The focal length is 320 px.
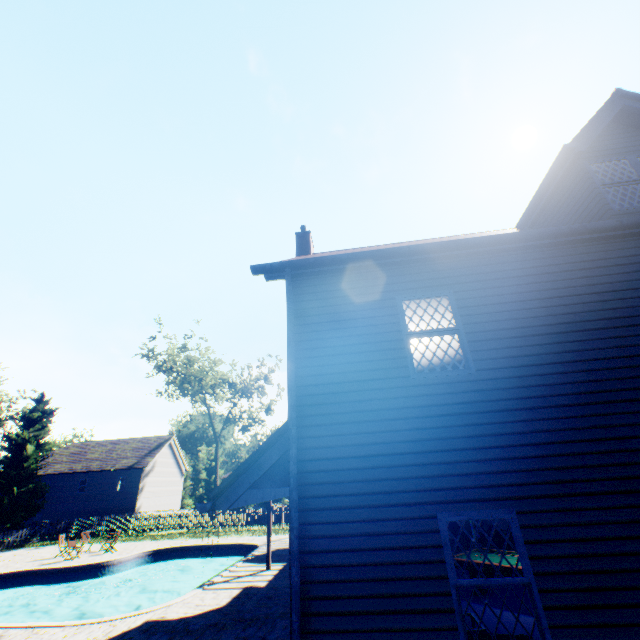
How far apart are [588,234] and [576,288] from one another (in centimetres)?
105

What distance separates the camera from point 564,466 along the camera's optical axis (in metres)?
4.49

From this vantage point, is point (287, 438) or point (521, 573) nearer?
point (287, 438)

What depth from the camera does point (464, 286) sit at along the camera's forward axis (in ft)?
19.4

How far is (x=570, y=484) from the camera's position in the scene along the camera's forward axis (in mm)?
4391

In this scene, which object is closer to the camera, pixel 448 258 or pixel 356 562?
pixel 356 562

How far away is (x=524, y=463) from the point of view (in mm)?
4570

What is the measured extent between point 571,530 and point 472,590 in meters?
6.94

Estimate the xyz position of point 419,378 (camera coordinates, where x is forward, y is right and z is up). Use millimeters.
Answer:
(5289, 1645, -967)

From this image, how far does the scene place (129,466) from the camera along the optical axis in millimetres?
39625

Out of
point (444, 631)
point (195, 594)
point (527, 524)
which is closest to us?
point (444, 631)

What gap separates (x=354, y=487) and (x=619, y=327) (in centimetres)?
501

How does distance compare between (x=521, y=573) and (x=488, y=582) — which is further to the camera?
(x=521, y=573)

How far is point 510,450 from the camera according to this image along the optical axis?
466 centimetres

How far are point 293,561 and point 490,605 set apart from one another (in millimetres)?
7256

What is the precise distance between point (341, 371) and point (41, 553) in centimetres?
2716

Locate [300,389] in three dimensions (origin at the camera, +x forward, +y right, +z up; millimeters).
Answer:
(5461, -333, -1186)

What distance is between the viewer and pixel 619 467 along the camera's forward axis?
4406mm

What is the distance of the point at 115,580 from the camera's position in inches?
663

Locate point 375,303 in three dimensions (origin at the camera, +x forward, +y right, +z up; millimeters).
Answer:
(6008, 1042, 310)

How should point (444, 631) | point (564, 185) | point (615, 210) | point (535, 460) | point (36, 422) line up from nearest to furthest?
1. point (444, 631)
2. point (535, 460)
3. point (615, 210)
4. point (564, 185)
5. point (36, 422)

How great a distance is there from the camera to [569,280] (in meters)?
5.71

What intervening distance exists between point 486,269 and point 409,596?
208 inches
